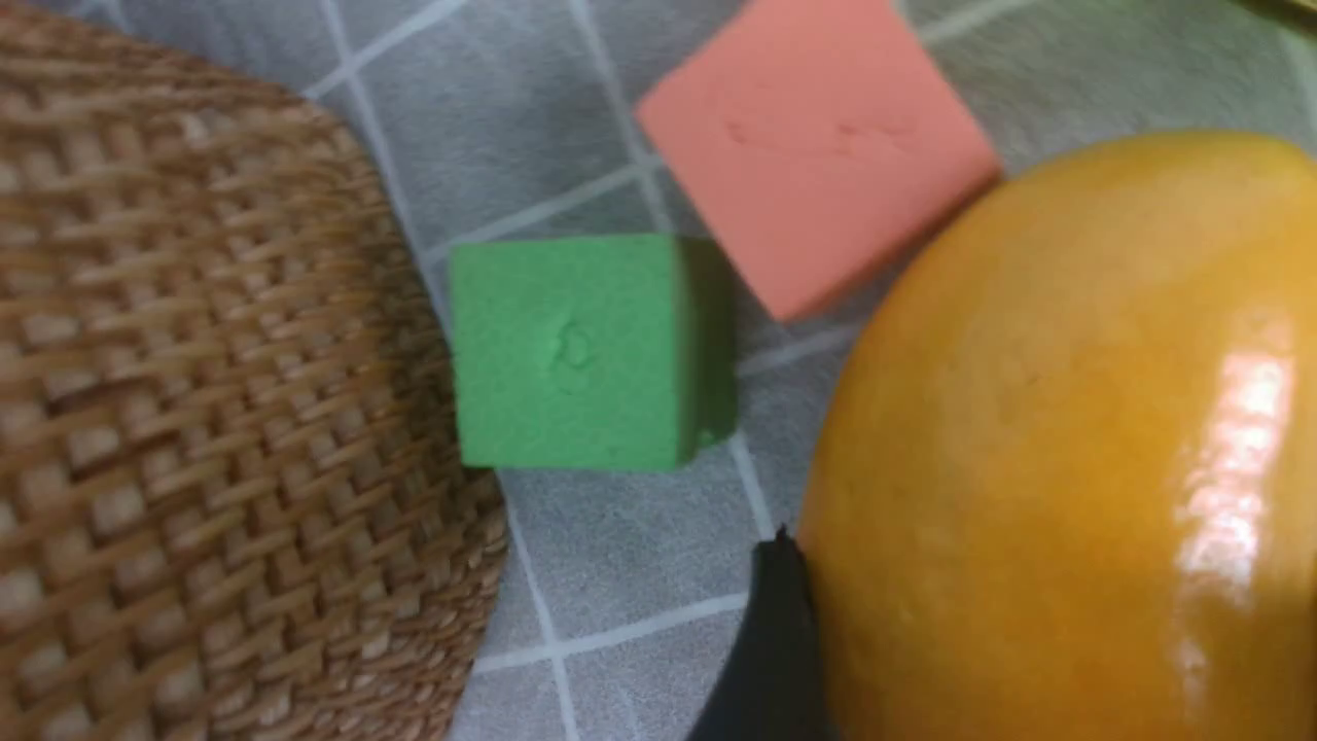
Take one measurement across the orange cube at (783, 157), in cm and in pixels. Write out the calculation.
Actual size ~ 3.3 cm
Opposite edges: (700, 216), (928, 56)
Size in the image = sqrt((928 - 700)**2 + (216 - 56)**2) = 279 px
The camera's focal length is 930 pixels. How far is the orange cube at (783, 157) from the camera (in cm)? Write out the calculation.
Depth = focal length * actual size / size in the image = 930 * 3.3 / 279 = 11.0 cm
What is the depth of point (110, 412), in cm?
12.0
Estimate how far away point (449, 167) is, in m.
0.17
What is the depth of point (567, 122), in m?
0.16
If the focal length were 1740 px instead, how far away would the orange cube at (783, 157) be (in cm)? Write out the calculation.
Depth = focal length * actual size / size in the image = 1740 * 3.3 / 279 = 20.6 cm
